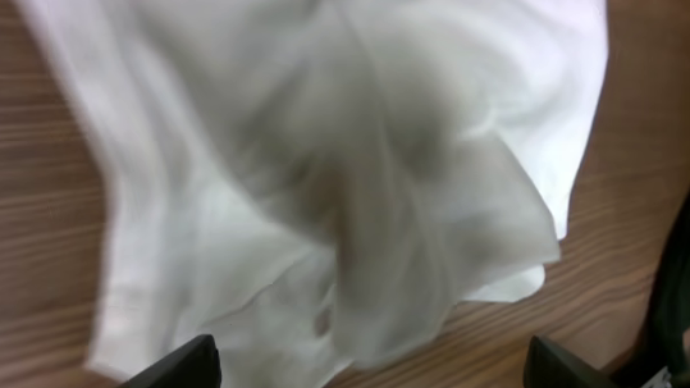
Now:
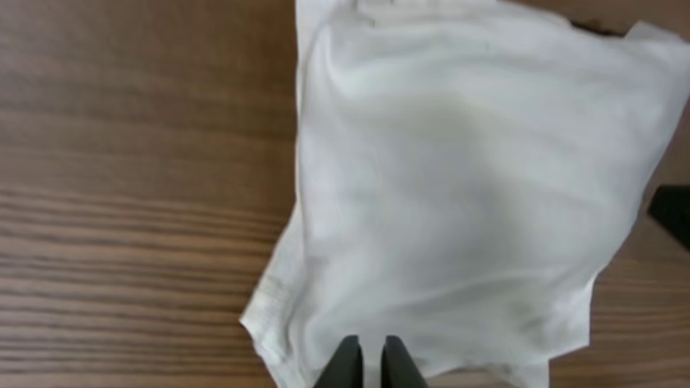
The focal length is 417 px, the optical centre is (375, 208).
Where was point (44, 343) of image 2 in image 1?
out of view
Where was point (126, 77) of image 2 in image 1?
out of view
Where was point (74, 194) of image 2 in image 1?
out of view
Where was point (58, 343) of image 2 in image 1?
out of view
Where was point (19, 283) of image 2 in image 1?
out of view
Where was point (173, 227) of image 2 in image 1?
out of view
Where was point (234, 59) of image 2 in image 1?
out of view
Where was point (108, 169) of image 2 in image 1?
out of view
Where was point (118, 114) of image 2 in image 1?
out of view
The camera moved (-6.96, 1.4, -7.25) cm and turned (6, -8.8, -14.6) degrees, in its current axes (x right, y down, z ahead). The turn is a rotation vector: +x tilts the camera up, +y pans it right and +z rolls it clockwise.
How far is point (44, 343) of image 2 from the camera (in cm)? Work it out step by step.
In image 1: out of view, so can't triangulate
Depth ≈ 18.4 cm
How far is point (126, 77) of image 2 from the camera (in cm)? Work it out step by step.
In image 1: out of view, so can't triangulate
Depth ≈ 16.6 cm
